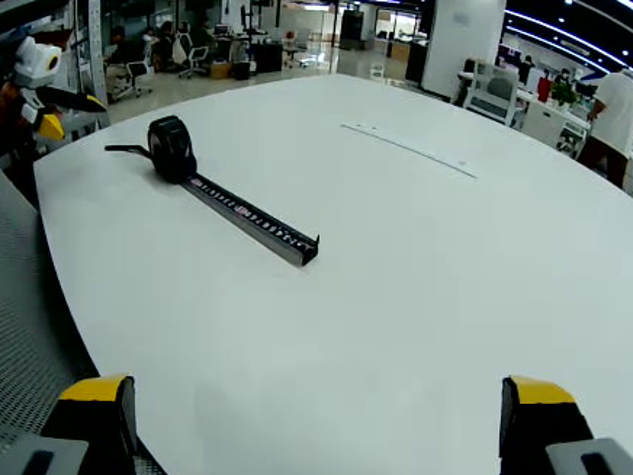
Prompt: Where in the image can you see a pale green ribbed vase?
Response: I don't see the pale green ribbed vase anywhere in the frame.

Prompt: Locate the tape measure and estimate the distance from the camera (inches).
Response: [169, 145], 14.7 inches

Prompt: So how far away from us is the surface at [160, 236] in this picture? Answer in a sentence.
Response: Its depth is about 12.6 inches.

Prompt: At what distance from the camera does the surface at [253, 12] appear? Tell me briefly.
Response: Looks like 205.3 inches.

